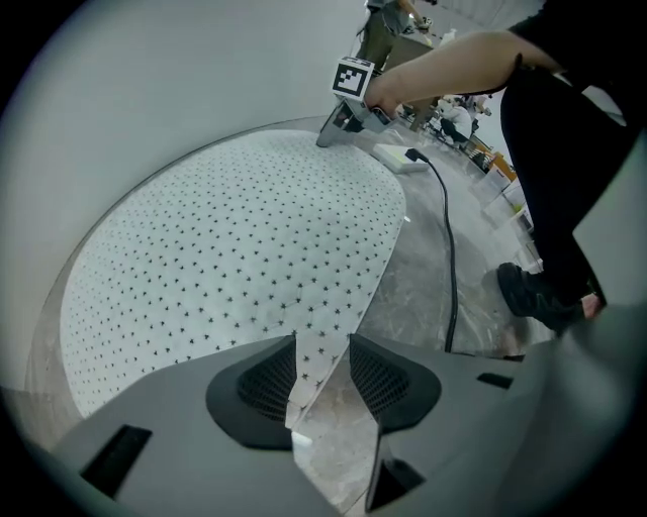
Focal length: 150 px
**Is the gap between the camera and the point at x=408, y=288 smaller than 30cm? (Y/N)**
Y

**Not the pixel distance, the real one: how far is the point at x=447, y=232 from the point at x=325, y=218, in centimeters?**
25.4cm or so.

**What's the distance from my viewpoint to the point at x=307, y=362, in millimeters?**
It's 110mm away.

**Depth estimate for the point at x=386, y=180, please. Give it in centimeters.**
28.4cm from the camera.

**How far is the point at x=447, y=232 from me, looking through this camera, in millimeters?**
The point at x=447, y=232 sits about 253mm away.

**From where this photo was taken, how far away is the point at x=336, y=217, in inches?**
Maybe 7.6in.

